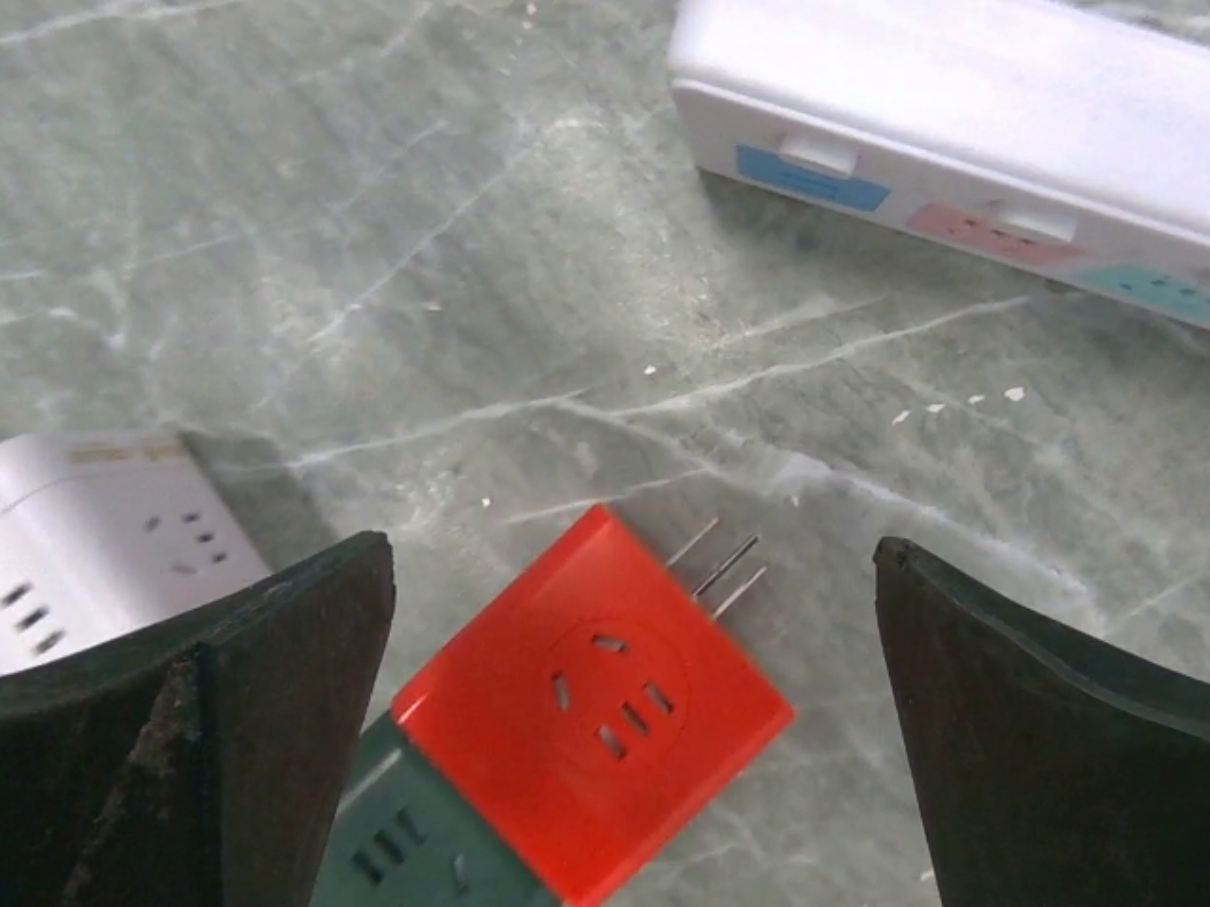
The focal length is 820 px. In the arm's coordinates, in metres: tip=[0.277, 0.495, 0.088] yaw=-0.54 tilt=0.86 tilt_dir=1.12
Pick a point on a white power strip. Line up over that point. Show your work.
White power strip: at (1199, 184)
Going straight down, the gripper lands at: (641, 541)
Offset right in the picture ~ 0.096 m
Offset up in the picture ~ 0.062 m
Picture right, in the arm's axes = (cos(yaw), sin(yaw)) = (cos(-0.54), sin(-0.54)) = (0.858, -0.514)
Picture up, in the arm's axes = (-sin(yaw), cos(yaw)) = (0.514, 0.858)
Move = offset right * picture right + offset up * picture up = 0.096 * (0.858, -0.514) + 0.062 * (0.514, 0.858) = (0.114, 0.004) m
New position = tip + move = (0.277, 0.495) + (0.114, 0.004) = (0.391, 0.499) m
Distance to move = sqrt(0.114**2 + 0.004**2) = 0.114 m
Lined up already (within 0.02 m)? 0.114 >= 0.02, so no
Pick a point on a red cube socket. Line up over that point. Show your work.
Red cube socket: at (588, 709)
Going straight down, the gripper lands at: (641, 541)
Offset right in the picture ~ -0.010 m
Offset up in the picture ~ -0.034 m
Picture right, in the arm's axes = (cos(yaw), sin(yaw)) = (cos(-0.54), sin(-0.54)) = (0.858, -0.514)
Picture up, in the arm's axes = (-sin(yaw), cos(yaw)) = (0.514, 0.858)
Move = offset right * picture right + offset up * picture up = -0.010 * (0.858, -0.514) + (-0.034) * (0.514, 0.858) = (-0.026, -0.024) m
New position = tip + move = (0.277, 0.495) + (-0.026, -0.024) = (0.251, 0.471) m
Distance to move = sqrt((-0.026)**2 + (-0.024)**2) = 0.035 m
Lined up already (within 0.02 m)? 0.035 >= 0.02, so no
